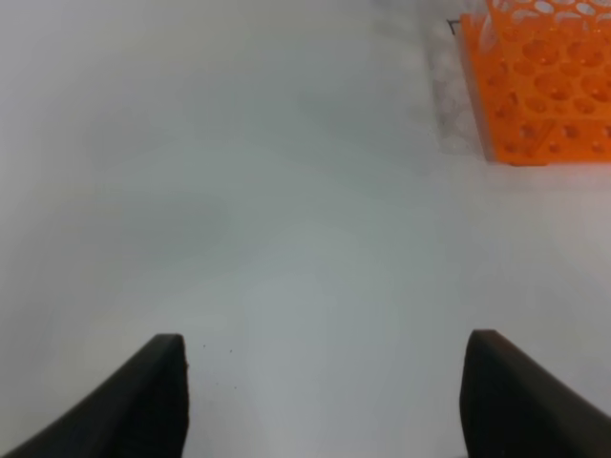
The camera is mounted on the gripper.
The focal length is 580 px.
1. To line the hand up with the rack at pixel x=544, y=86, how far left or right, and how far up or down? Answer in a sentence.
Adjust 16.6 centimeters right and 0.8 centimeters up.
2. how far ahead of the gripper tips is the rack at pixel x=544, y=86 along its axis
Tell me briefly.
Roughly 32.4 centimeters ahead of the tips.
